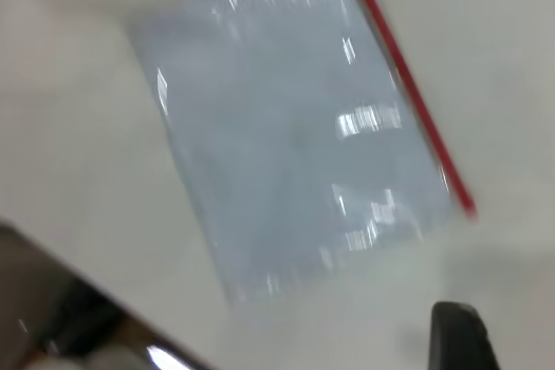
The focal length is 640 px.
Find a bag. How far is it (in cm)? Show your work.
Location: (287, 123)
Edges: (178, 170), (404, 60)
Size in the image = √((404 - 178)² + (170 - 60)²) = 251 px
True size ≈ 22.4 cm
Depth = focal length · true size / size in the image = 640 · 22.4 / 251 = 57.1 cm
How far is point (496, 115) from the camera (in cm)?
54.0
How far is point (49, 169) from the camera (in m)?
0.60
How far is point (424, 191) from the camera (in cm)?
53.9
